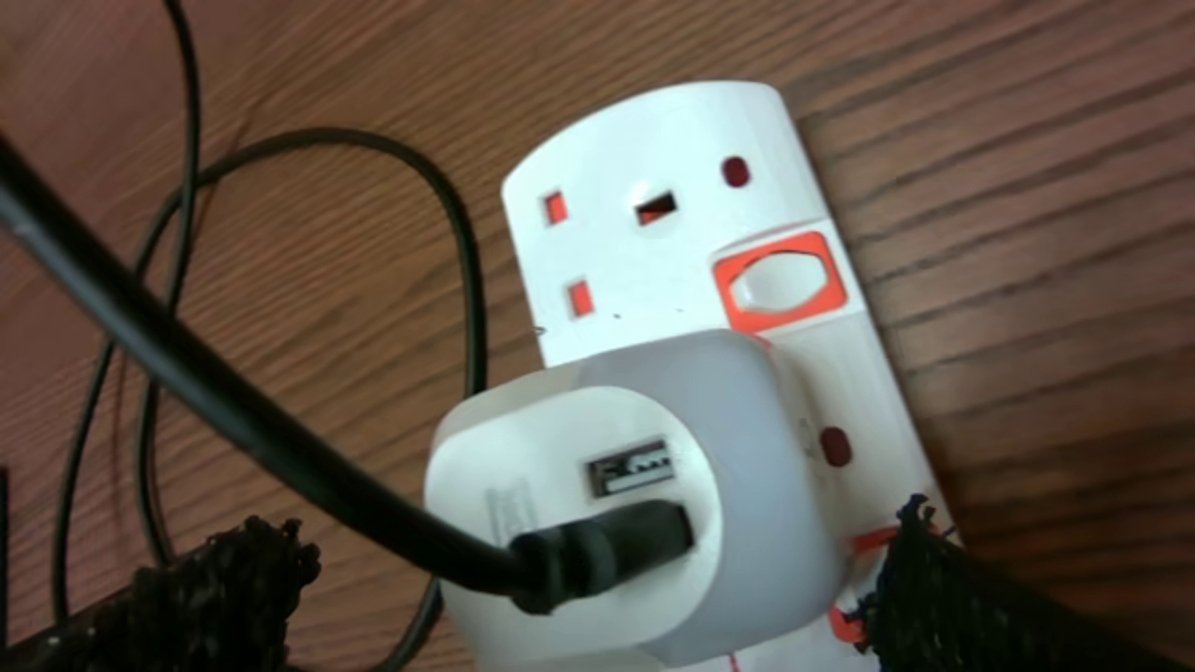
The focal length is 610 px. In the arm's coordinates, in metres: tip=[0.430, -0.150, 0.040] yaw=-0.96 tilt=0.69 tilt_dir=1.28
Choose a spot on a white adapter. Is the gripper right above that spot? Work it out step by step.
White adapter: at (669, 420)
Spot straight below the gripper: (695, 502)
Error right in the image: about 0.015 m, after correcting for the viewing angle (in raw pixels, the point is left of the landing spot)
Error up in the image: about 0.021 m
Image right, in the arm's axes = (cos(yaw), sin(yaw)) = (cos(-0.96), sin(-0.96)) = (0.574, -0.819)
Image up, in the arm's axes = (-sin(yaw), cos(yaw)) = (0.819, 0.574)
Move = error right * image right + error up * image up = 0.015 * (0.574, -0.819) + 0.021 * (0.819, 0.574) = (0.026, 0.000) m
Goal = tip + move = (0.430, -0.150) + (0.026, 0.000) = (0.456, -0.150) m
Distance to move = sqrt(0.026^2 + 0.000^2) = 0.026 m
Lined up (within 0.02 m)? 0.026 >= 0.02, so no
